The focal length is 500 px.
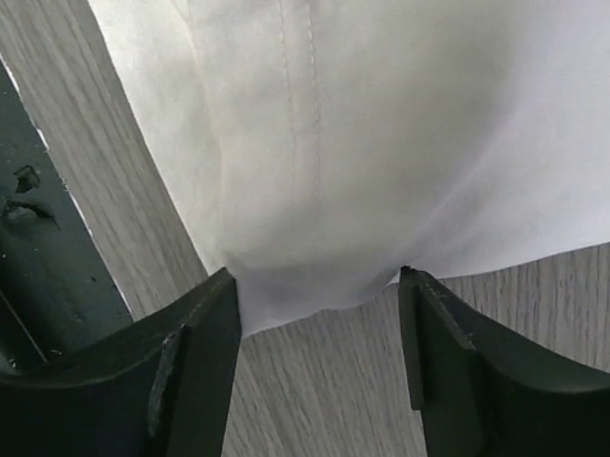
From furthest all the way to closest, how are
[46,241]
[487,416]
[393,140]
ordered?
1. [46,241]
2. [393,140]
3. [487,416]

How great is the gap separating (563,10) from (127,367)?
0.117 meters

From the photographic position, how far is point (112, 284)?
0.172 meters

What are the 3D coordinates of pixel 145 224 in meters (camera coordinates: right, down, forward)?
(-0.045, -0.001, 0.144)

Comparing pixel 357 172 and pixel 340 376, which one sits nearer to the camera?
pixel 357 172

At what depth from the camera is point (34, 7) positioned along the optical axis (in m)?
0.116

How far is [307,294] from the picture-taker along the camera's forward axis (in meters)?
0.150

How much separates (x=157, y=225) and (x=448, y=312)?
0.277ft

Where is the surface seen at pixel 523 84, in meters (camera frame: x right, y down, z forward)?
(0.053, -0.035, 0.119)

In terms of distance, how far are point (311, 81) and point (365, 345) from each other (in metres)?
0.095

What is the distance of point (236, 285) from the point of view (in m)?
0.145

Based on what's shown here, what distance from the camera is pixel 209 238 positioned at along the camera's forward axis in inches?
5.77

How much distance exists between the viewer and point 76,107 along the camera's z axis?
12.7 centimetres

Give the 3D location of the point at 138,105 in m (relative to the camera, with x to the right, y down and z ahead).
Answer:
(-0.041, -0.030, 0.125)

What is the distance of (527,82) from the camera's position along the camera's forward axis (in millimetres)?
119

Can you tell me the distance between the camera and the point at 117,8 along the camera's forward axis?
11.4 cm

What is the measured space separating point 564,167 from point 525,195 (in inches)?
0.49

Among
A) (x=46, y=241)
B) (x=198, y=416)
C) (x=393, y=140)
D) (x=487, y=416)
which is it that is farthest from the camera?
(x=46, y=241)

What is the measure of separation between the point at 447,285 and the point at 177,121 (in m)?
0.096

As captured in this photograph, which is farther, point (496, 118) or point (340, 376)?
point (340, 376)

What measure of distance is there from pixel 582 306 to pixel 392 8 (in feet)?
0.403

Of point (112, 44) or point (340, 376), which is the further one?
point (340, 376)

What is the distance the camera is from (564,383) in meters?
0.064
